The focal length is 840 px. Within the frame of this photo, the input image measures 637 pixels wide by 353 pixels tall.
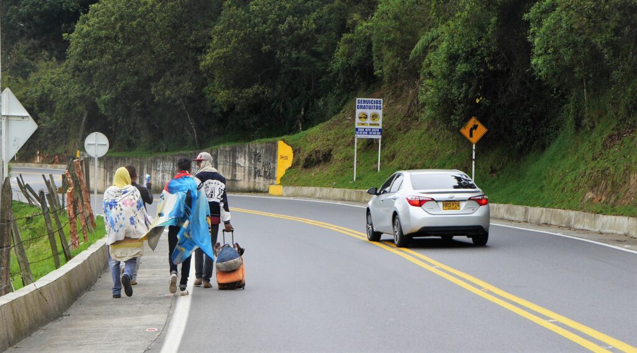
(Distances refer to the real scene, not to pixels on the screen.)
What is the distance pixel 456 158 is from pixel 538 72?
8838 mm

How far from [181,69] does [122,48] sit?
4002 mm

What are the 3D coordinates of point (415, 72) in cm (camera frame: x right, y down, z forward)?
(501, -538, 4347)

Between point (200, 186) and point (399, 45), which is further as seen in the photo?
point (399, 45)

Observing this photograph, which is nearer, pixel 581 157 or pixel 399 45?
pixel 581 157

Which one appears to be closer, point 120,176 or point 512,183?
point 120,176

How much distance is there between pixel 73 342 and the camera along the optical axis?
26.7ft

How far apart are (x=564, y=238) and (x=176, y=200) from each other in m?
10.4

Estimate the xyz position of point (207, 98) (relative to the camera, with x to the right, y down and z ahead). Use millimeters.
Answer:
(-7518, -5265, 56844)

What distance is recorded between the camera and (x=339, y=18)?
49.8 meters

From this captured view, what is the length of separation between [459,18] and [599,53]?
5368mm

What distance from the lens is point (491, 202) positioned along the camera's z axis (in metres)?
27.3

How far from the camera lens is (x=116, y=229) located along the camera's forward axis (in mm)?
11070

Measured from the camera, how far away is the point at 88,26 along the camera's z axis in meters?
56.6

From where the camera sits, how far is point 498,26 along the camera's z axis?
28250 mm

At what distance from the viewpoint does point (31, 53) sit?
75438mm

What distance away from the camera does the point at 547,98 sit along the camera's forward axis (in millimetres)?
30172

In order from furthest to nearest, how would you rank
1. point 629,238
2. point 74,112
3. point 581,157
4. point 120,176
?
point 74,112 > point 581,157 > point 629,238 > point 120,176

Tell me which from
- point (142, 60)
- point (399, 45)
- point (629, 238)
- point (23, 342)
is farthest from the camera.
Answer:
point (142, 60)

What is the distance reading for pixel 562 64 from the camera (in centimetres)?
2364

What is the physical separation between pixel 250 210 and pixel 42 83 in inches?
2060

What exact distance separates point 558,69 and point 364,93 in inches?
966

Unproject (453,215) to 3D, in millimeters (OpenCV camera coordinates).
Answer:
(2601, 741, 16141)
